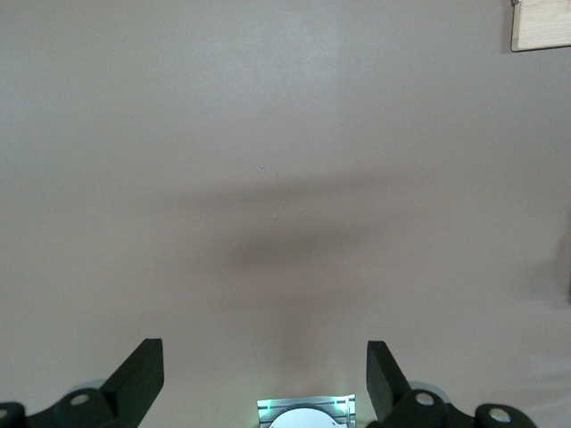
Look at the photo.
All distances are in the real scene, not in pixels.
(1) Distance of the spot at [238, 297] relative to the spot at [450, 220]?
Solution: The actual distance between the spot at [450, 220] and the spot at [238, 297] is close to 39.2 cm.
(2) Camera-to-spot at [81, 311] range?
Solution: The spot at [81, 311] appears at a camera distance of 63.1 cm.
(3) Compute the depth of the spot at [238, 297] in camera coordinates.
Solution: The camera is separated from the spot at [238, 297] by 62.4 cm.
(4) Judge whether the spot at [326, 20] lies more than 20 cm away from the camera.
Solution: Yep
(5) What's the depth to the spot at [172, 130]?
Solution: The spot at [172, 130] has a depth from the camera of 53.4 cm.
(6) Straight-line distance, the spot at [81, 311] to the spot at [172, 130]?
Solution: Taking depth into account, the spot at [81, 311] and the spot at [172, 130] are 38.0 cm apart.
(7) Tell me the distance between the spot at [191, 69] and the spot at [256, 178].
Solution: distance from the spot at [191, 69] to the spot at [256, 178] is roughly 18.9 cm
(8) How do the spot at [450, 220] and the spot at [191, 69] compare, which is closer to the camera?
Solution: Between the spot at [450, 220] and the spot at [191, 69], the lens is nearest to the spot at [191, 69].
